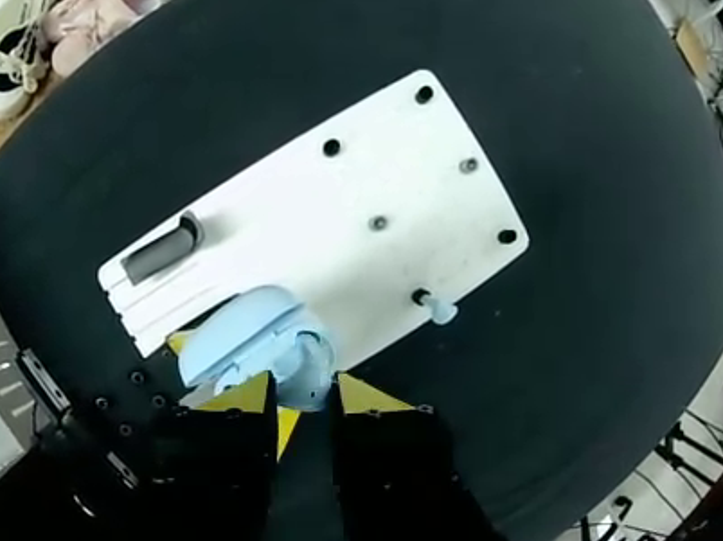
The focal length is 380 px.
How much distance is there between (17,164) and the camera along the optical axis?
22.4 cm

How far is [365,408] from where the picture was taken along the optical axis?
3.67 inches

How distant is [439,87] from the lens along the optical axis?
0.844 feet

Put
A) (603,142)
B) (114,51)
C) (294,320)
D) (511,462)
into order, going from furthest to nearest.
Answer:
(511,462)
(603,142)
(114,51)
(294,320)

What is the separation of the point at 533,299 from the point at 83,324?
37.1 centimetres

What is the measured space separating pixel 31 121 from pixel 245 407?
336 mm

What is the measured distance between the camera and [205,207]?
0.804 ft

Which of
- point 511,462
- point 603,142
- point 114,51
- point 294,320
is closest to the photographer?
point 294,320

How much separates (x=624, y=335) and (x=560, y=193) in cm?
16.8

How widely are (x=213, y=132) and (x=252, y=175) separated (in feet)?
0.157

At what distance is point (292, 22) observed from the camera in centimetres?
24.5

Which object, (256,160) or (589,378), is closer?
(256,160)

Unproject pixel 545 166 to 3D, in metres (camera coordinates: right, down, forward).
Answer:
(0.157, -0.082, 0.284)

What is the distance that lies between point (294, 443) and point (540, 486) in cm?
26.6

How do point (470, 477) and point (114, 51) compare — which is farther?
point (470, 477)

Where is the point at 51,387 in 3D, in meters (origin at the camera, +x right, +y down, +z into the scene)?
(-0.125, 0.054, 0.113)

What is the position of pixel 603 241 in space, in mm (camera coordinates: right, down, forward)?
(226, -20, 300)

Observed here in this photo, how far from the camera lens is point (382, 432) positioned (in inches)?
3.38

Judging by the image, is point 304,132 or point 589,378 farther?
point 589,378

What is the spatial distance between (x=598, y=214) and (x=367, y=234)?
0.218 meters

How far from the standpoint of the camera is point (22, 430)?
19.1cm

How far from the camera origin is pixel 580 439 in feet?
1.064

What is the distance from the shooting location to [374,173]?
257 millimetres
